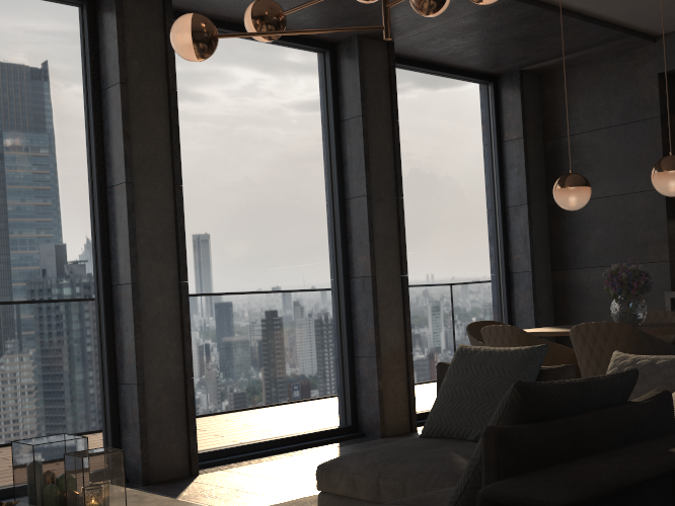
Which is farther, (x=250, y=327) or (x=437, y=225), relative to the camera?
(x=437, y=225)

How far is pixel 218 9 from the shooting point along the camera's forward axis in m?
6.08

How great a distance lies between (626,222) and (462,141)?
5.18ft

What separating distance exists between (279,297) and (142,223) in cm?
129

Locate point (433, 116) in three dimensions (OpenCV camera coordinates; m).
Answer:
(0.82, -1.16, 7.63)

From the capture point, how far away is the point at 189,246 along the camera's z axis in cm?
602

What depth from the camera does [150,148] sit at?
18.4 feet

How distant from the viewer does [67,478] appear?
123 inches

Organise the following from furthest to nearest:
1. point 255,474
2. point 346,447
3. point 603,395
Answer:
point 346,447 > point 255,474 > point 603,395

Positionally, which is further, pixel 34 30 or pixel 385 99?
pixel 385 99

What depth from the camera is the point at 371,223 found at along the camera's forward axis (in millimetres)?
6671

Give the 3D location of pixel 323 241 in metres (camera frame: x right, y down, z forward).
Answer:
(-0.10, -0.09, 6.75)

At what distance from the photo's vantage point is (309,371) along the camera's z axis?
6.56m

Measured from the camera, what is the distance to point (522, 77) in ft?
26.2

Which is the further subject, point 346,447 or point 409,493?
point 346,447

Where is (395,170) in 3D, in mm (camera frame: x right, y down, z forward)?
(451, -633, 6901)

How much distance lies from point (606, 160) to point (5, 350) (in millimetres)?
5042

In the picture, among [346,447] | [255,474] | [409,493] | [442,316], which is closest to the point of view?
[409,493]

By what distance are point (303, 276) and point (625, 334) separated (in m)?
2.79

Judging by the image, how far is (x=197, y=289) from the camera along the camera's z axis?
6.03 meters

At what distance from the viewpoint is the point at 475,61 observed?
300 inches

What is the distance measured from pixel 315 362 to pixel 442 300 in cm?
145

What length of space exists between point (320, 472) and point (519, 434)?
184cm
